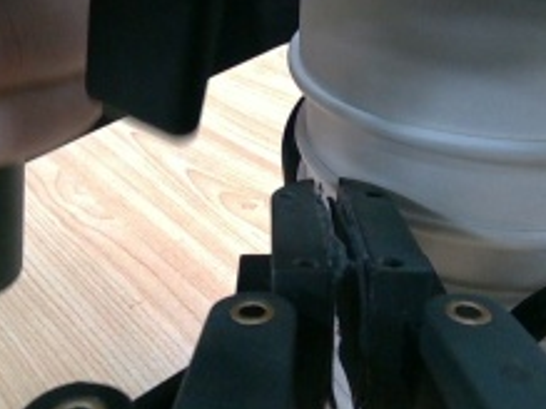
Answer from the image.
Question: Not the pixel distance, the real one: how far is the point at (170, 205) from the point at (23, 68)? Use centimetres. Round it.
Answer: 23 cm

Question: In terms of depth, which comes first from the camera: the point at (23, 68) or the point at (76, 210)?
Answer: The point at (23, 68)

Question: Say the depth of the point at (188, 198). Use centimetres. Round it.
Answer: 33 cm

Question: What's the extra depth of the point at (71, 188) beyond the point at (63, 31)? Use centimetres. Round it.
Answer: 25 cm

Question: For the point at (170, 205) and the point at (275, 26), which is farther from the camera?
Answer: The point at (275, 26)

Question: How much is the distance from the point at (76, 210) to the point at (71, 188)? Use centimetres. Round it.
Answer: 3 cm

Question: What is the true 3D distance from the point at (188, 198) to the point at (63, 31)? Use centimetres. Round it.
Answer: 23 cm

